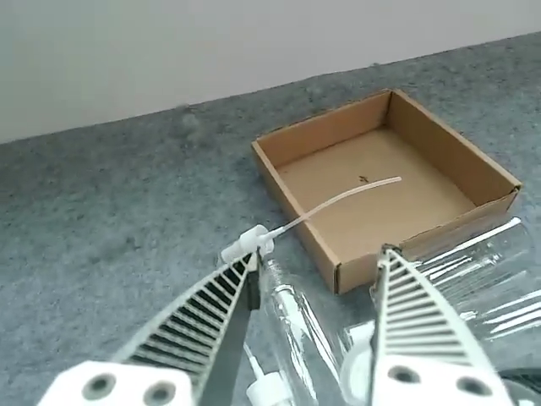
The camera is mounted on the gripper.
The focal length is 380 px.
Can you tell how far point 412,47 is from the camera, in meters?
0.467 meters
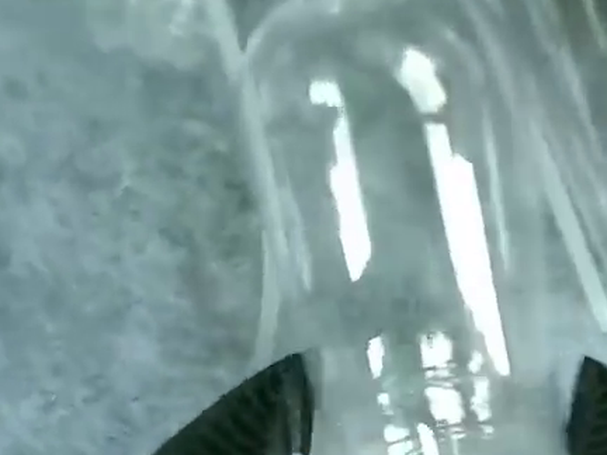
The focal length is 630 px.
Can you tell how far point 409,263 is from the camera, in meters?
0.121 meters
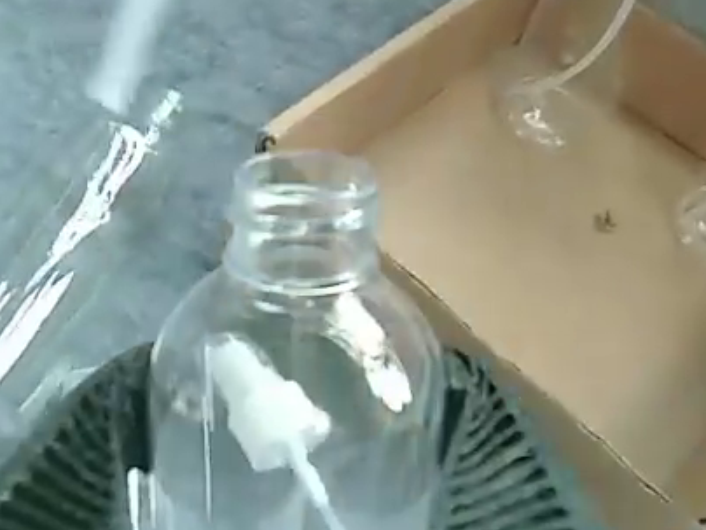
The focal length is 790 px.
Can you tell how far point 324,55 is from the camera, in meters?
0.299 meters
